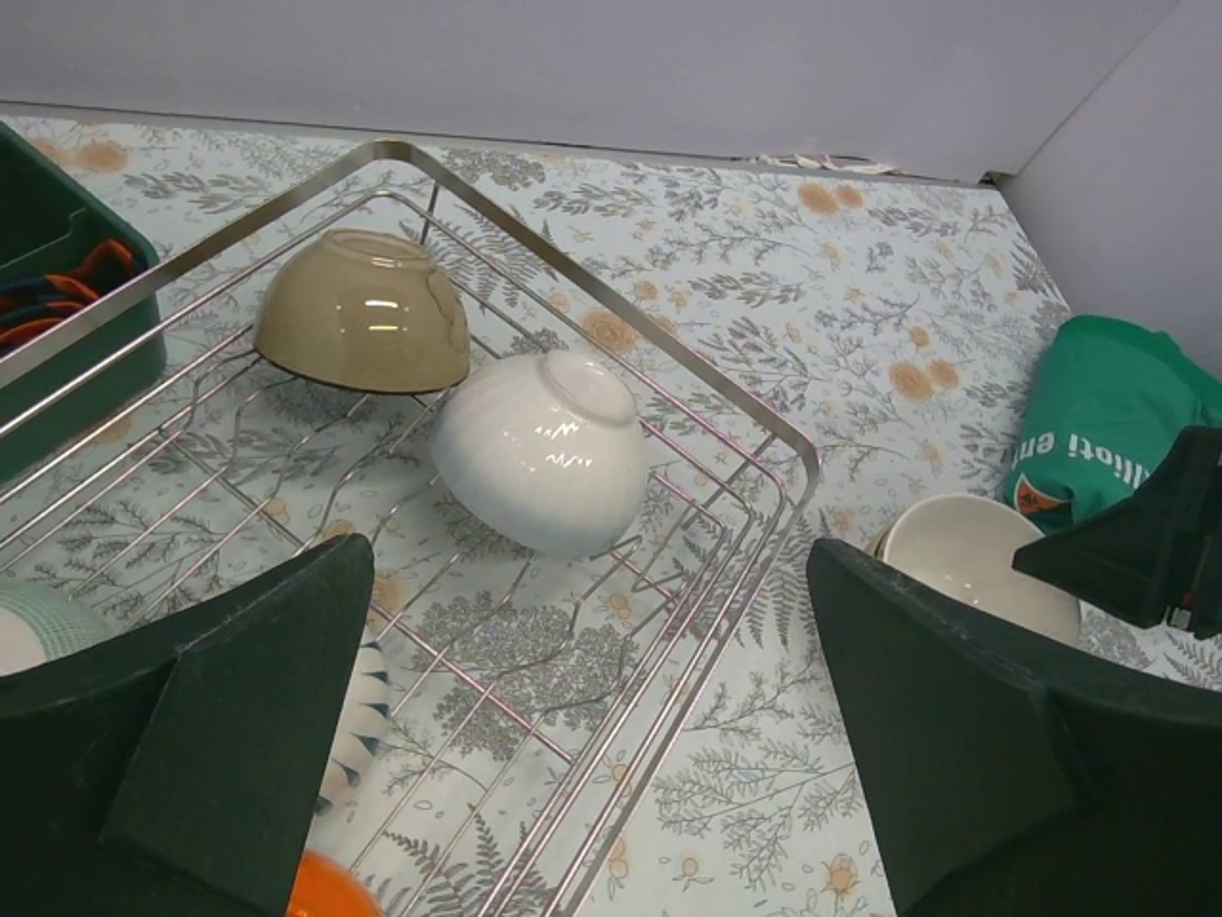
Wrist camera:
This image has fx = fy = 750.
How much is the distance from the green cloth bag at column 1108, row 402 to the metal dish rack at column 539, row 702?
49.4 centimeters
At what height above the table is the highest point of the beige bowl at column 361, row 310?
12.1 centimeters
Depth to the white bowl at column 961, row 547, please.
46.4 centimeters
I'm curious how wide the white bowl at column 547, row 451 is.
10.7 centimeters
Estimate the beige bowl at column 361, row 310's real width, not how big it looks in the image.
9.7 centimeters
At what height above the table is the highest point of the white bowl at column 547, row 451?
12.1 centimeters
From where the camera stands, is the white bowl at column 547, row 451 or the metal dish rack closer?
the white bowl
